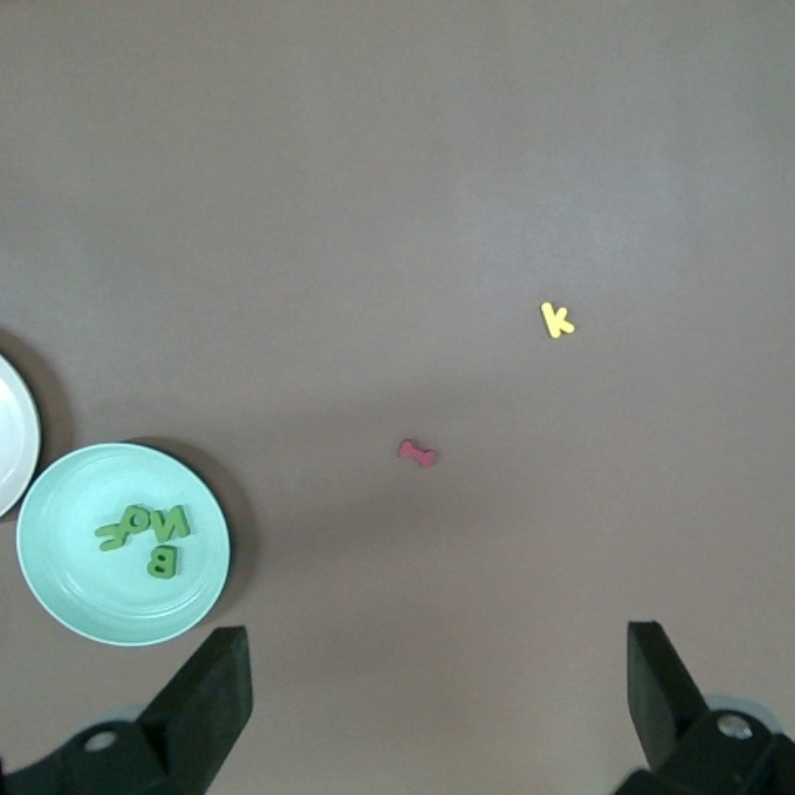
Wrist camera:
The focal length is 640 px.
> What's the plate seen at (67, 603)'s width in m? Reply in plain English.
The plate seen at (67, 603) measures 0.197 m across.
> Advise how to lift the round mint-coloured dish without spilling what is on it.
Keep it level and lift gently.
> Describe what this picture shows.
A gripper's two dark fingers are above a plain grey-brown surface with a mint plate holding green letter pieces, part of a white dish, a yellow letter K and a small pinkish-red bone-shaped piece.
